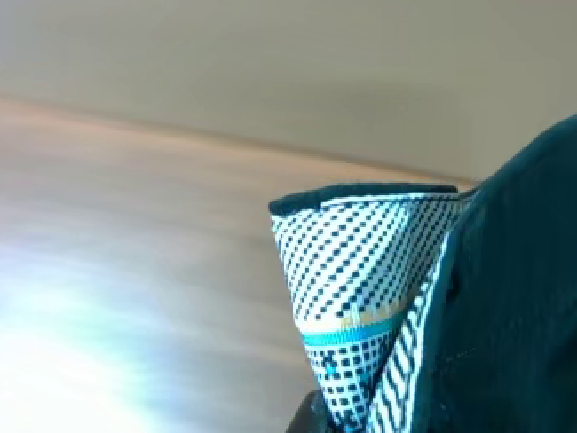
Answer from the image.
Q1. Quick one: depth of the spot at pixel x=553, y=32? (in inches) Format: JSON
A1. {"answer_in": 11.5}

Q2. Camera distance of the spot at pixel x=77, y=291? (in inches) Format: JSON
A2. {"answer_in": 17.9}

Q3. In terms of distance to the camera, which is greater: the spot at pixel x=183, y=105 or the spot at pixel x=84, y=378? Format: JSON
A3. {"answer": "spot at pixel x=183, y=105"}

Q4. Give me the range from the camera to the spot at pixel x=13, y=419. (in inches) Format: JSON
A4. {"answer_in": 16.1}

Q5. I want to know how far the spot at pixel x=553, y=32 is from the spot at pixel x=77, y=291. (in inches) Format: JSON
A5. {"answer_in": 14.6}

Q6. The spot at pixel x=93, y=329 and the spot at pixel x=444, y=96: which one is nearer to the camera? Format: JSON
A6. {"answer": "spot at pixel x=444, y=96"}

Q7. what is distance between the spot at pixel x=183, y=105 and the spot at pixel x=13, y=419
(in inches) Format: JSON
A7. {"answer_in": 10.3}

